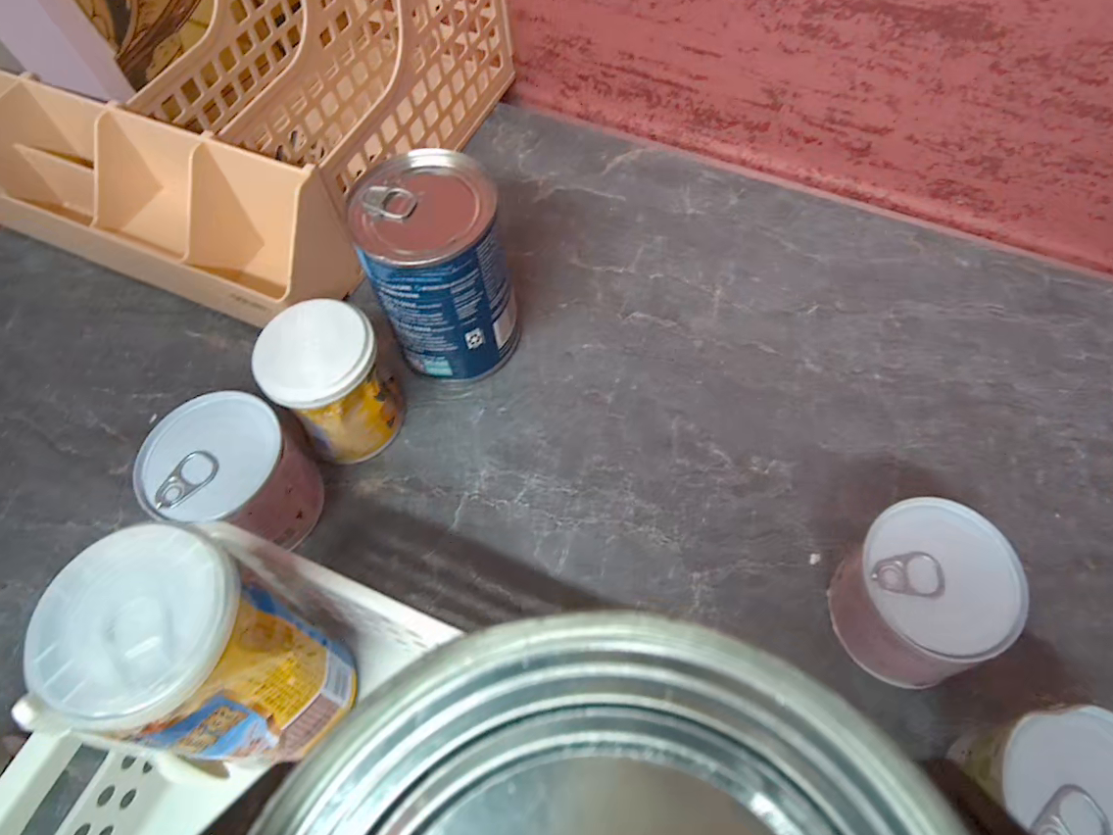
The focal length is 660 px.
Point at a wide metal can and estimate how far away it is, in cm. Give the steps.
Position in the image: (423, 207)
Edge pixels: (367, 277), (503, 254)
Size in the image = √((503 - 367)² + (277 - 254)²) = 138 px
Physical size ≈ 7.6 cm
Distance from the camera = focal length × physical size / size in the image = 660 × 7.6 / 138 = 36.3 cm
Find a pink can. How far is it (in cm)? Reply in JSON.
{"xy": [220, 465], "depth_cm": 34.9}
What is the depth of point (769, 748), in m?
0.072
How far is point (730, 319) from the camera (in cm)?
47.0
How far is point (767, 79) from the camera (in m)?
0.512
